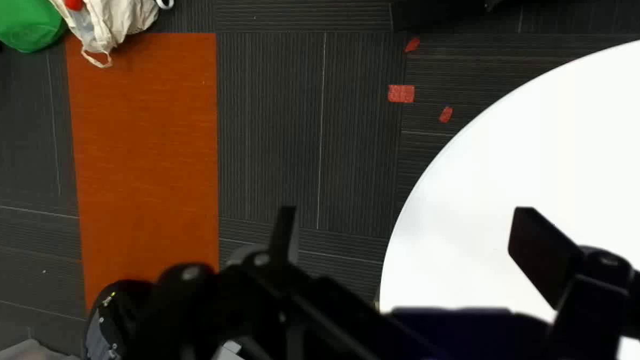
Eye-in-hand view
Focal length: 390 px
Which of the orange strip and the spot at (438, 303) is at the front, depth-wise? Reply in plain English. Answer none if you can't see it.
Pretty sure it's the spot at (438, 303).
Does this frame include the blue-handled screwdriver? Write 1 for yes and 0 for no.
0
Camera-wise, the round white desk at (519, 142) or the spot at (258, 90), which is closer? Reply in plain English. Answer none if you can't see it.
That's the round white desk at (519, 142).
